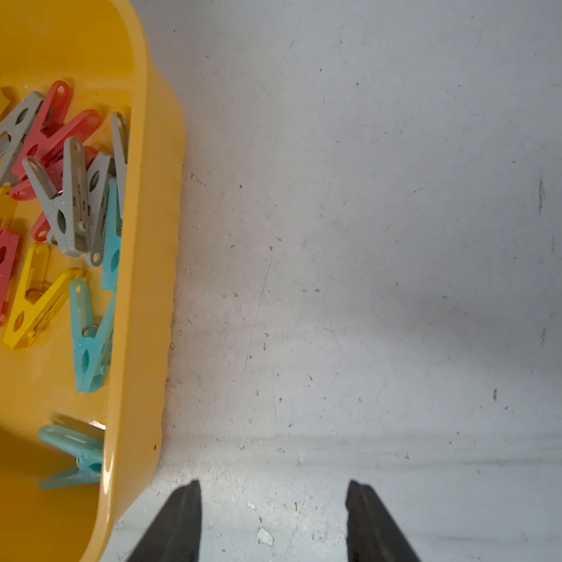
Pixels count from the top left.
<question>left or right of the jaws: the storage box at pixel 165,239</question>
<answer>left</answer>
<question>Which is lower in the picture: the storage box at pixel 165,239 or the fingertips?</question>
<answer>the fingertips</answer>
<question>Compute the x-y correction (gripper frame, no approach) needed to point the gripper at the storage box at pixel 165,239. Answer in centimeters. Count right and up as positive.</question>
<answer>-5.3, 2.4</answer>
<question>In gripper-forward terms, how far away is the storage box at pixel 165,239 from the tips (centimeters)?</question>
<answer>11.0</answer>
